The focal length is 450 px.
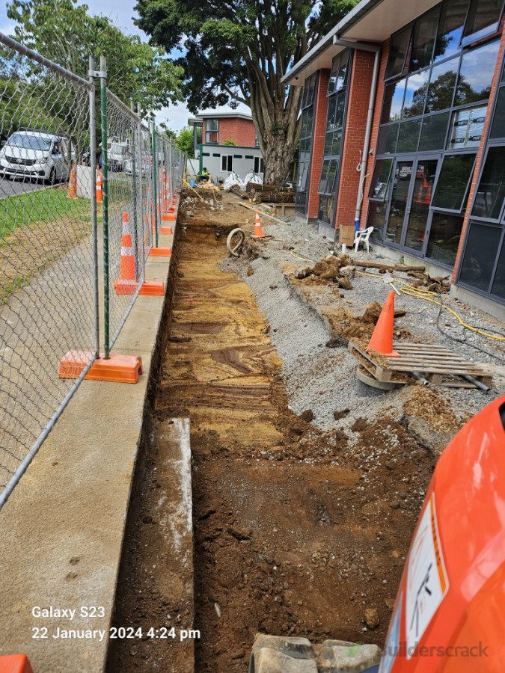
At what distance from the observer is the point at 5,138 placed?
2.09m

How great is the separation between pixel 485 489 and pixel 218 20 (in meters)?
27.7

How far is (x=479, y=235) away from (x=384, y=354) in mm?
3731

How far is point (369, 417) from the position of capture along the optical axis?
4.17m

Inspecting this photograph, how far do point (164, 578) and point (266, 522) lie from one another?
44.1 inches

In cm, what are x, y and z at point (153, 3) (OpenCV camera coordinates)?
(-551, -1859, 2497)

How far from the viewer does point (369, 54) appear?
11734 millimetres

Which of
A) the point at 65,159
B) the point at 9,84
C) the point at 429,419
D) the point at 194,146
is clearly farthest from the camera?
the point at 194,146

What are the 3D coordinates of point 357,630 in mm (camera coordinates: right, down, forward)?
(571, 1590, 2424)

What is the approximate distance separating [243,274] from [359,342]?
6.77 m

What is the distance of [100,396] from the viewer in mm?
3330

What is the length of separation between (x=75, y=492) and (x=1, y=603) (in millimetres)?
649

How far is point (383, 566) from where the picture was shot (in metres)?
2.80

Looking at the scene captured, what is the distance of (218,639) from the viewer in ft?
7.40

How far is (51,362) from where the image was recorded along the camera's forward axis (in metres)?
3.84

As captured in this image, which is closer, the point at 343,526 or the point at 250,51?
the point at 343,526

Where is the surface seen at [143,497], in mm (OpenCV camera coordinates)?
(-655, 967, 2684)

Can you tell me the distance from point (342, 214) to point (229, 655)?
12.2 metres

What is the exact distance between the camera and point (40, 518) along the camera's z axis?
2178mm

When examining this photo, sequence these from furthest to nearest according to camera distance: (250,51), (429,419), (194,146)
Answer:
(194,146) → (250,51) → (429,419)

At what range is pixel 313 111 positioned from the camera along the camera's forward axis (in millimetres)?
15992

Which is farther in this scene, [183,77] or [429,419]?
[183,77]

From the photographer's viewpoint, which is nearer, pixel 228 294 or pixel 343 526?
pixel 343 526
